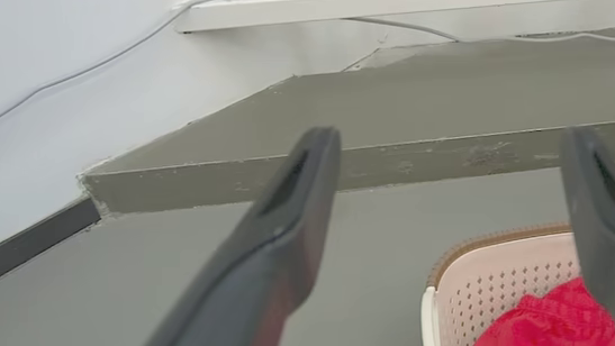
> Depth reading at point (91, 257)?
0.842 m
> Of the two, point (500, 257) and point (382, 80), which is closest to the camera?
Point (500, 257)
> Tell me how far it is between point (103, 164) and point (500, 257).
0.593 m
> How far from the camera would you say point (103, 164) is?
0.873 m
